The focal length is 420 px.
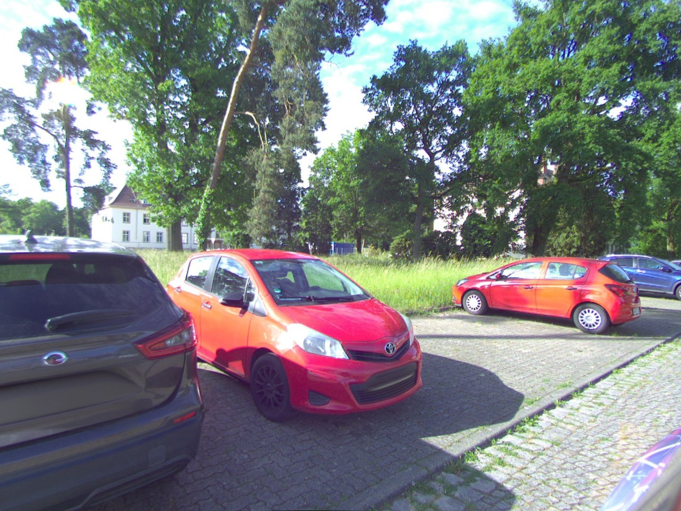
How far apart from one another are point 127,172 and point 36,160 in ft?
52.1

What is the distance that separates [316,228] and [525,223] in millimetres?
26184

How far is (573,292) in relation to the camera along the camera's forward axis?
9.13m

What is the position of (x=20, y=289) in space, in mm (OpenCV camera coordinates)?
(-1835, 188, 2305)

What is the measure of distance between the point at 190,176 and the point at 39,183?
20744 millimetres

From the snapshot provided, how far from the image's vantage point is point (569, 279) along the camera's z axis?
9.20 m

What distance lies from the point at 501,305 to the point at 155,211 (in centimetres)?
2409

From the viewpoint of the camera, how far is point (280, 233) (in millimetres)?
55816

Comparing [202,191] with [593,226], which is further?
[593,226]

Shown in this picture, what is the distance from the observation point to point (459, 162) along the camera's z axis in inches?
1280

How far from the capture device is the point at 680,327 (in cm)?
970

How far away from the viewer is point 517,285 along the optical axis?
9.98m

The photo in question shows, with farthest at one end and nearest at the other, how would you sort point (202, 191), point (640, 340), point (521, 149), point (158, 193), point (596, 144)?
point (521, 149) → point (596, 144) → point (158, 193) → point (202, 191) → point (640, 340)

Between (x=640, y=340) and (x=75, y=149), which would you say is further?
(x=75, y=149)

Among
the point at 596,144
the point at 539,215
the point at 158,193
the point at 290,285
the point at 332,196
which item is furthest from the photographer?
the point at 332,196

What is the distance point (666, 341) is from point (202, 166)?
985 inches

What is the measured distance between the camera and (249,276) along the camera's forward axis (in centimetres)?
438

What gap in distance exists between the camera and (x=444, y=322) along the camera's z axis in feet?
29.8

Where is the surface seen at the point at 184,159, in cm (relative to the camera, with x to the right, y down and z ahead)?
(-1132, -665, 2985)

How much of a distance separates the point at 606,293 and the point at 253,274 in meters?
7.62

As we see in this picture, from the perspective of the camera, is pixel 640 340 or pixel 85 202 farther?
pixel 85 202

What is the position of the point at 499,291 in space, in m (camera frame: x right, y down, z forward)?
(3.73, 0.83, 10.28)

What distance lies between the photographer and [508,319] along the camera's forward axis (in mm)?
9868
